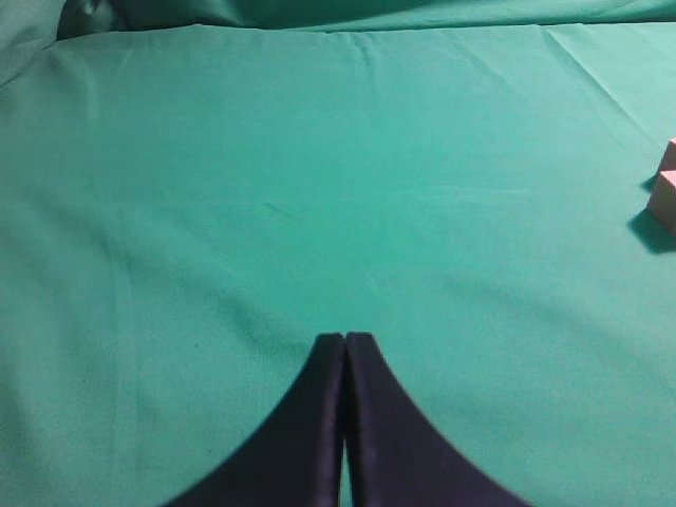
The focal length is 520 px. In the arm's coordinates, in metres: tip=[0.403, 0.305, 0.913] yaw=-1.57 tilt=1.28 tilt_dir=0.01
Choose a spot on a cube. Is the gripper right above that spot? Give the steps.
Cube: pixel (665, 195)
Spot straight below the gripper: below the picture
Offset right in the picture: about 0.208 m
Offset up in the picture: about 0.214 m
Picture right, in the arm's axes = (cos(yaw), sin(yaw)) = (cos(-1.57), sin(-1.57)) = (0.001, -1.000)
Picture up, in the arm's axes = (-sin(yaw), cos(yaw)) = (1.000, 0.001)
Move = offset right * picture right + offset up * picture up = 0.208 * (0.001, -1.000) + 0.214 * (1.000, 0.001) = (0.214, -0.208) m
Goal = tip + move = (0.403, 0.305) + (0.214, -0.208) = (0.617, 0.097) m
Length of the move = sqrt(0.214^2 + (-0.208)^2) = 0.298 m
Lined up (within 0.02 m)? 0.298 >= 0.02, so no
